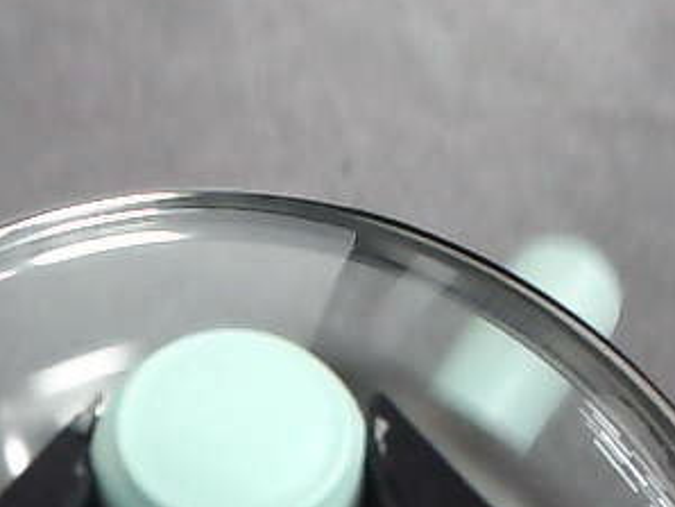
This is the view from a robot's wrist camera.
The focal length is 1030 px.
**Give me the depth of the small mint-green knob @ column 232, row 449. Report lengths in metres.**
0.108 m

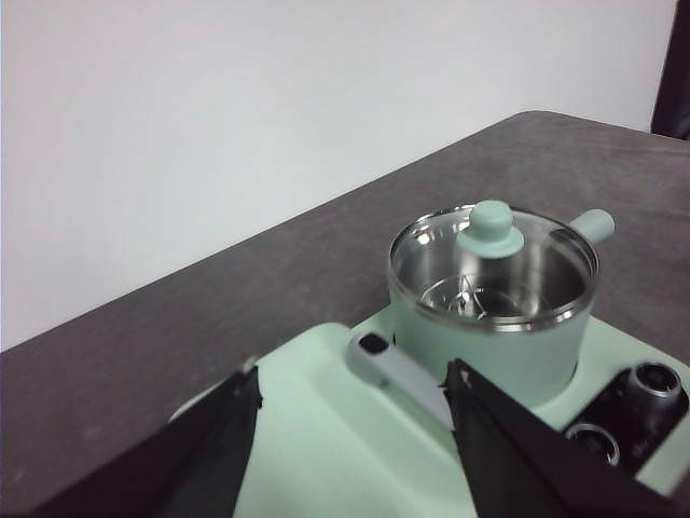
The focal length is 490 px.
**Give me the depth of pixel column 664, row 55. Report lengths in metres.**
1.324 m

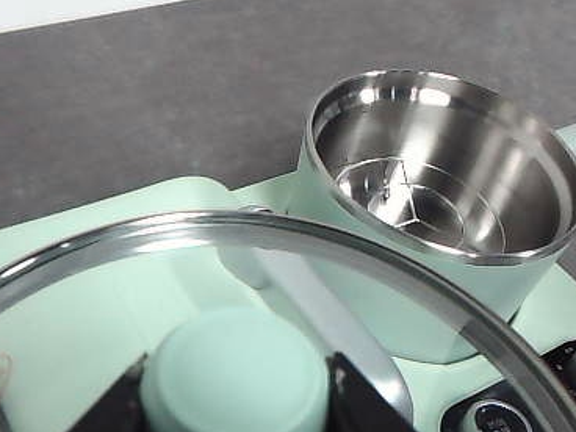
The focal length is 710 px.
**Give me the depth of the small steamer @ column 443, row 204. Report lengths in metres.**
0.474 m

